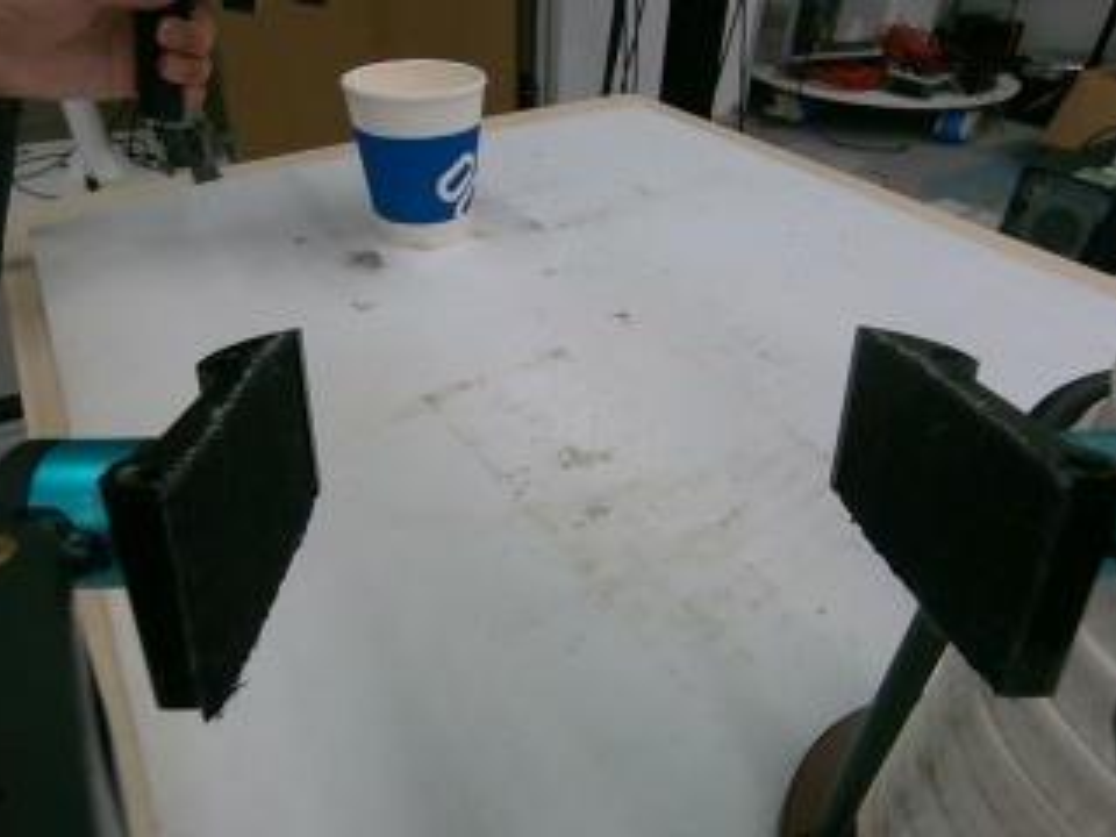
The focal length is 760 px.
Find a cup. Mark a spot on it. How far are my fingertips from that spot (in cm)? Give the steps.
Where the fingertips would meet: at (576, 461), depth ≈ 11.2 cm
Cup: at (416, 99), depth ≈ 39.7 cm
Ahead = object depth - fingertip depth = 39.7 - 11.2 = 28.5 cm
Right of the fingertips ≈ -6.1 cm
Down from the fingertips ≈ -17.3 cm
Total distance = sqrt(ahead^2 + right^2 + down^2) = sqrt(28.5^2 + (-6.1)^2 + (-17.3)^2) = 33.9 cm
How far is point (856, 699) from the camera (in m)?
0.222
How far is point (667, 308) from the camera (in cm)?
40.2
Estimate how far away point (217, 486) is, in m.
0.080
